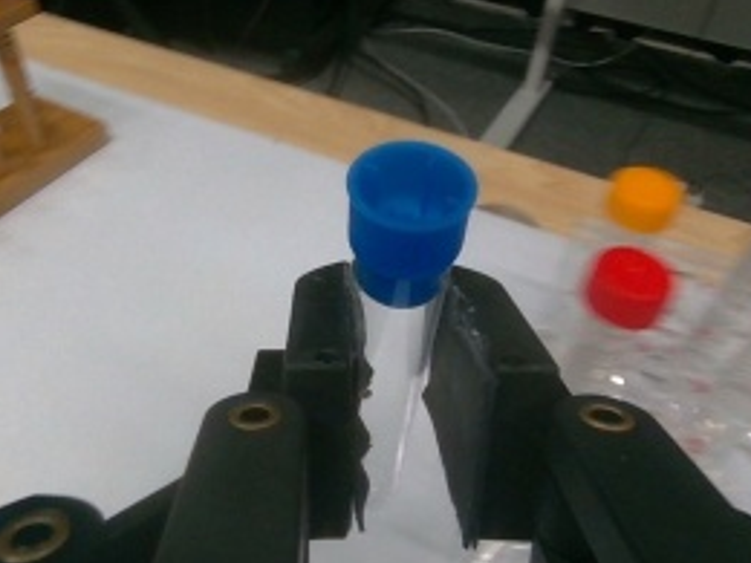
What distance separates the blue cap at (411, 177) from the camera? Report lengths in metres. 0.067m.
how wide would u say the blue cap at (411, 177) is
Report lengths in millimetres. 12mm.
